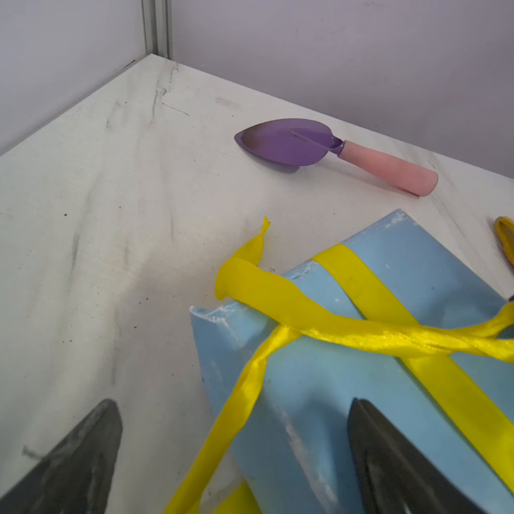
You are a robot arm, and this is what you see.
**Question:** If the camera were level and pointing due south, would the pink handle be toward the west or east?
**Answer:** West.

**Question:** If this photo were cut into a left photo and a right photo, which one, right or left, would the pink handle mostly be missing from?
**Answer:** Left.

